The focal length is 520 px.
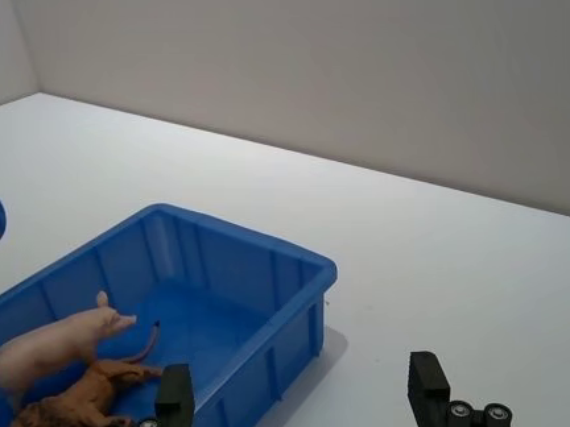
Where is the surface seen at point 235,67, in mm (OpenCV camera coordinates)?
(-64, -188, 683)

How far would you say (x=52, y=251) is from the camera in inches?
20.48

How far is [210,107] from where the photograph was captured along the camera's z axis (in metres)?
0.742

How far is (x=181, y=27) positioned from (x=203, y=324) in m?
0.456

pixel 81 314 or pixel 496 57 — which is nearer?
pixel 81 314

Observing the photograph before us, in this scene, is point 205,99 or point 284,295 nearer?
point 284,295

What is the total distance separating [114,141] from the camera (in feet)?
2.419

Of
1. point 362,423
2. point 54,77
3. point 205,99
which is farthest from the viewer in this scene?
point 54,77

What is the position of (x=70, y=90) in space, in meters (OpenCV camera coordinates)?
(-0.383, -0.220, 0.937)

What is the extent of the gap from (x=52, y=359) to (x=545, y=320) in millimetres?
353

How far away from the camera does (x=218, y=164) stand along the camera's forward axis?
25.93 inches

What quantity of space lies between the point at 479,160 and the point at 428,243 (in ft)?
0.404

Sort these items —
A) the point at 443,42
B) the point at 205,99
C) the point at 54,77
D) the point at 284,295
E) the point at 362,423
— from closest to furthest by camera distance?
1. the point at 362,423
2. the point at 284,295
3. the point at 443,42
4. the point at 205,99
5. the point at 54,77

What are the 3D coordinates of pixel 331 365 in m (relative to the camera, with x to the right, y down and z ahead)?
(0.033, 0.109, 0.365)

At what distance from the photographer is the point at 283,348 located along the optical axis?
32.2cm

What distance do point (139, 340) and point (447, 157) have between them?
1.213ft

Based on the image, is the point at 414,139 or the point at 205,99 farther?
the point at 205,99

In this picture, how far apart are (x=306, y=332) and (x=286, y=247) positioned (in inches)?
2.43

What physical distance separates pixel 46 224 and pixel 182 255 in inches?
8.60

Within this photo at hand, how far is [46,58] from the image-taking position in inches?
36.91

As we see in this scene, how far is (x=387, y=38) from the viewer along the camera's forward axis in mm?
546

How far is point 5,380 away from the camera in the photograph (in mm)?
318

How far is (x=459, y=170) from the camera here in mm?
562
